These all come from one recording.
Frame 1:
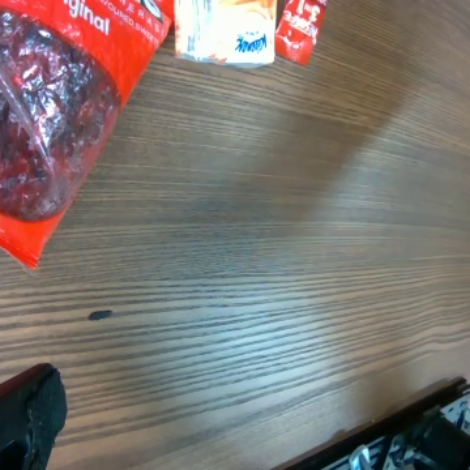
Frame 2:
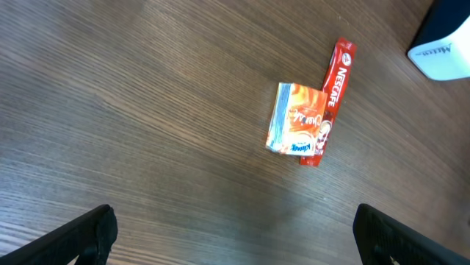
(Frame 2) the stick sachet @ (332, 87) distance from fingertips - 239 mm
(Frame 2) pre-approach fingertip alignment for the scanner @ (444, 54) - Right 268 mm / up 29 mm
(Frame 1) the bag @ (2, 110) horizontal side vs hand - Left
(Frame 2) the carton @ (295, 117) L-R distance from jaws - Right 63 mm
